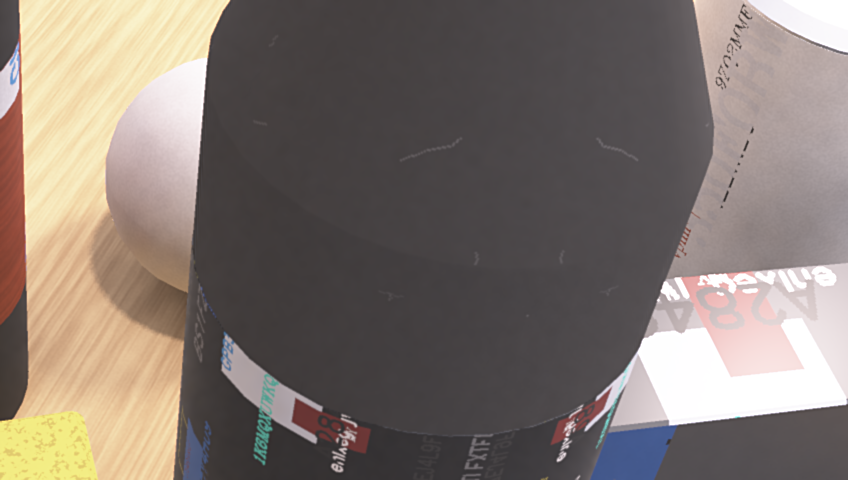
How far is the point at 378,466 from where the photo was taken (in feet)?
0.781

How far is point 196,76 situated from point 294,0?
21.1 centimetres

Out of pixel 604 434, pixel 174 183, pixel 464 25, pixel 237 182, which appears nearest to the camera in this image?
pixel 464 25

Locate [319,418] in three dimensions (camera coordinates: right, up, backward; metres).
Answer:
(-0.016, -0.027, -0.235)

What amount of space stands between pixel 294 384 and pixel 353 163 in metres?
0.043

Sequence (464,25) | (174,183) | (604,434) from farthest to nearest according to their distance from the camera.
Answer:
(174,183)
(604,434)
(464,25)

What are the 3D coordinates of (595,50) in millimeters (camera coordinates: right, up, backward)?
(22, 24, -200)

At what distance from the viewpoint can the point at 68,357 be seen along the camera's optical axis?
1.394 ft

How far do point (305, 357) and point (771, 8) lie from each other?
21.8 cm

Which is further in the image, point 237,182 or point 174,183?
point 174,183

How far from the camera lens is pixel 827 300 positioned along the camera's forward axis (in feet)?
1.116

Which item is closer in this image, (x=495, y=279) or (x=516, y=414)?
(x=495, y=279)

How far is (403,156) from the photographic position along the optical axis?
203 millimetres

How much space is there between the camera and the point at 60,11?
529 millimetres

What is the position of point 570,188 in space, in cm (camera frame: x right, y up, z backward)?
(1.9, 0.7, -20.6)

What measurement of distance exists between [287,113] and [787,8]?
225 mm

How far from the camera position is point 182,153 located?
40.3 centimetres

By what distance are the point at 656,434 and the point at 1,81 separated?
0.502ft

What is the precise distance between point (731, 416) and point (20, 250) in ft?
0.563

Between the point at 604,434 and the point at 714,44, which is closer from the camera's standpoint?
the point at 604,434

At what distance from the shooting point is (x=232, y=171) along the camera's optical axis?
22.0 centimetres

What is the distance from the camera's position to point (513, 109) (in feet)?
0.656

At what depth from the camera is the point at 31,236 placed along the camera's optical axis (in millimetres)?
454
